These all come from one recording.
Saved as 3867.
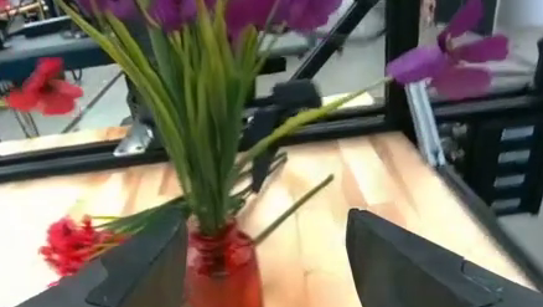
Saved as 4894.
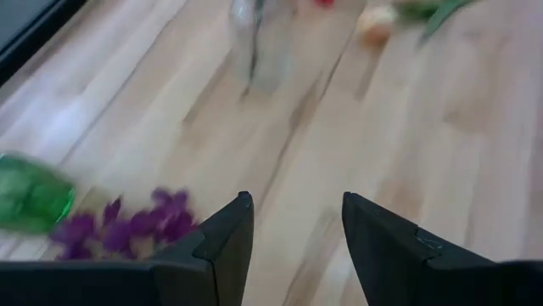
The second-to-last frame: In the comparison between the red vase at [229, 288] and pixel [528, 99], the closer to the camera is the red vase at [229, 288].
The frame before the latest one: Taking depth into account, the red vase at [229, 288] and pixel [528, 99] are 58.6 cm apart.
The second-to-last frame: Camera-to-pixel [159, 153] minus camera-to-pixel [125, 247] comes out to 54.7 cm.
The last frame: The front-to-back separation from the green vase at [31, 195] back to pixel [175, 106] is 7.8 cm.
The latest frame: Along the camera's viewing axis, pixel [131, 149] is 29.3 cm out.
